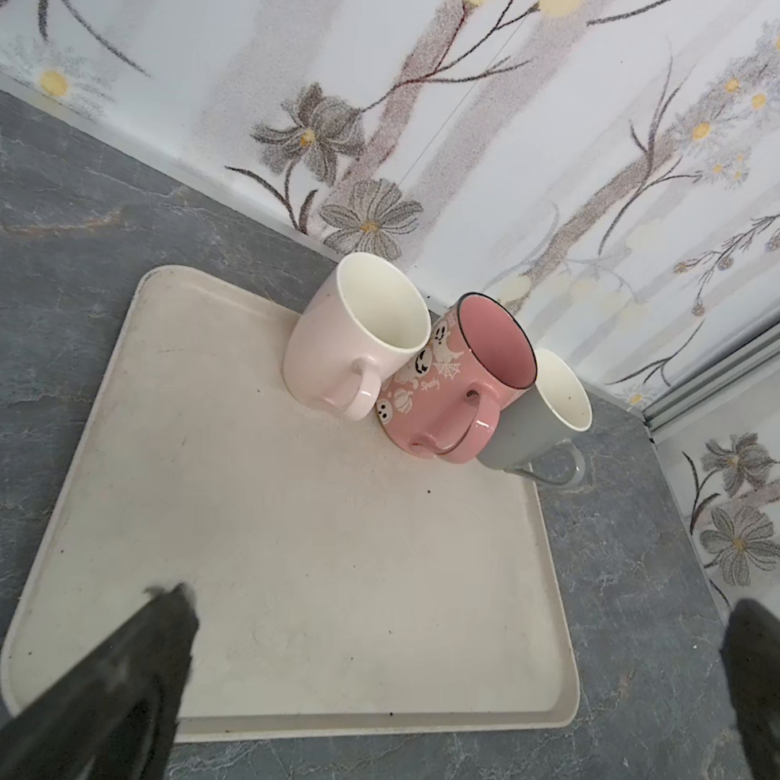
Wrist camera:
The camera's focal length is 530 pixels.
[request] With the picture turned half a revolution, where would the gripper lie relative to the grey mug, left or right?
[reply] right
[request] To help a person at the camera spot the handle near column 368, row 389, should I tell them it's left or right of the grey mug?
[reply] left
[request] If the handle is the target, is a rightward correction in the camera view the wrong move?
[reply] yes
